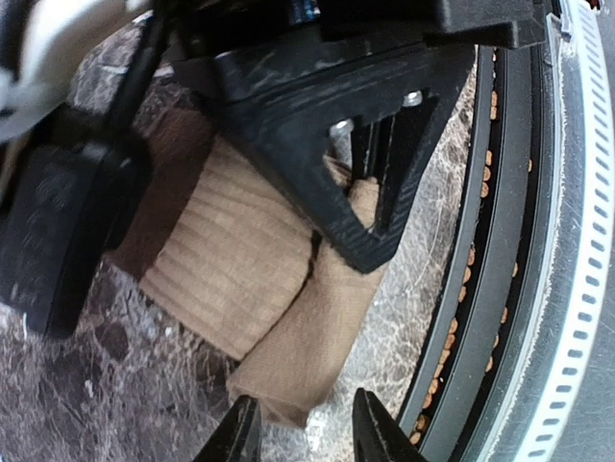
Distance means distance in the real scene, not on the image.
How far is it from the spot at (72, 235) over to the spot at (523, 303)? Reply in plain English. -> Straight-line distance, the spot at (72, 235) to the spot at (523, 303): 181 millimeters.
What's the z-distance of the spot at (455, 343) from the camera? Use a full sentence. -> Along the camera's viewing axis, the spot at (455, 343) is 138 millimeters out.
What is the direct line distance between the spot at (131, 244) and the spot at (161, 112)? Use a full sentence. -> The Euclidean distance from the spot at (131, 244) to the spot at (161, 112) measures 57 millimeters.
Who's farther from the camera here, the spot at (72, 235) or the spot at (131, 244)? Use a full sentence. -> Between the spot at (72, 235) and the spot at (131, 244), the one lying at greater depth is the spot at (131, 244).
